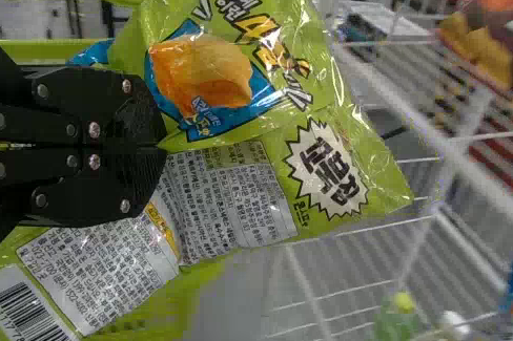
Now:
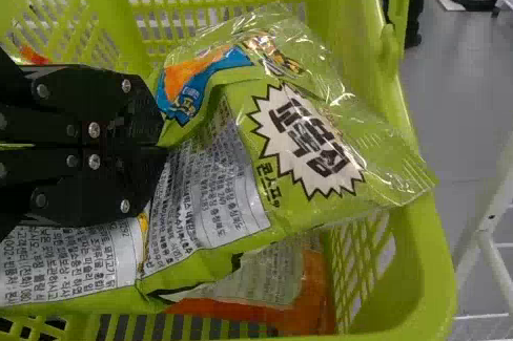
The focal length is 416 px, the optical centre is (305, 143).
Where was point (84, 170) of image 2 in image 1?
on the gripper
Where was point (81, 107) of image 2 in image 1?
on the gripper
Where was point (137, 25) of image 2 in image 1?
hidden
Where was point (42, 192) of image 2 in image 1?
on the gripper
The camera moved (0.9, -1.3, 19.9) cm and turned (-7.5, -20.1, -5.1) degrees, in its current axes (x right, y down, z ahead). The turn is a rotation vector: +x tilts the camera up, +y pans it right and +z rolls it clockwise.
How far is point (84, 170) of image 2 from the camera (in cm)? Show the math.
Match in image 1: it moves with the camera, so can't triangulate
Estimated depth ≈ 12.8 cm
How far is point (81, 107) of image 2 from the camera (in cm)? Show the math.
Match in image 1: it moves with the camera, so can't triangulate
Estimated depth ≈ 12.8 cm
